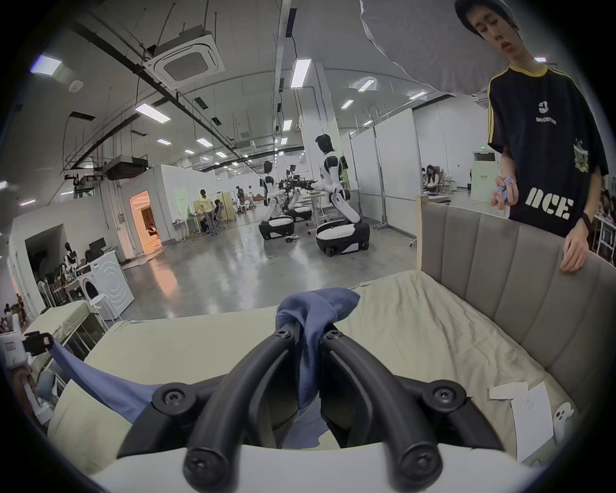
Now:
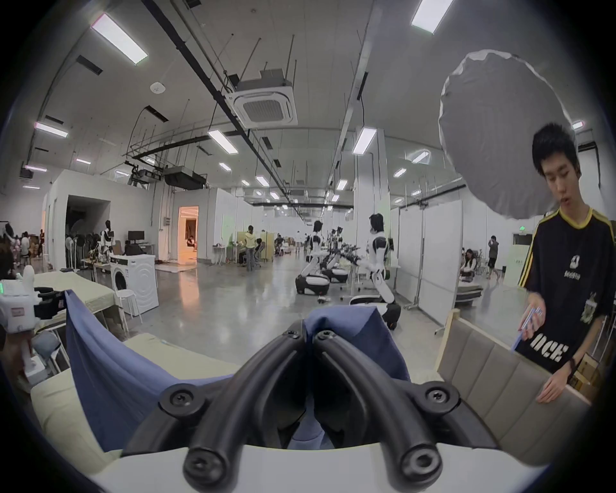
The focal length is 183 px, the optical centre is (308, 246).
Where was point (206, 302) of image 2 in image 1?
[181, 278]
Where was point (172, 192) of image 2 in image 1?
[118, 187]
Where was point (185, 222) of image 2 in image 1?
[141, 212]
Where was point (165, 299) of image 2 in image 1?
[139, 290]
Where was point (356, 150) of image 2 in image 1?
[293, 84]
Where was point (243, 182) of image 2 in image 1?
[186, 152]
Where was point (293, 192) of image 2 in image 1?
[239, 146]
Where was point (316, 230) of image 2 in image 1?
[267, 171]
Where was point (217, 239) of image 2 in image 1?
[174, 216]
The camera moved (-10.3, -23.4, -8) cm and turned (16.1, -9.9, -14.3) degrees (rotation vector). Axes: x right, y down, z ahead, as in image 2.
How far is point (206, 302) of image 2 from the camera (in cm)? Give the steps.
Same point in image 1: (181, 278)
Lens distortion: too large to triangulate
Depth ≈ 286.4 cm
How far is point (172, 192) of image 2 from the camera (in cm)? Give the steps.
Same point in image 1: (118, 187)
Lens distortion: too large to triangulate
Depth ≈ 634.4 cm
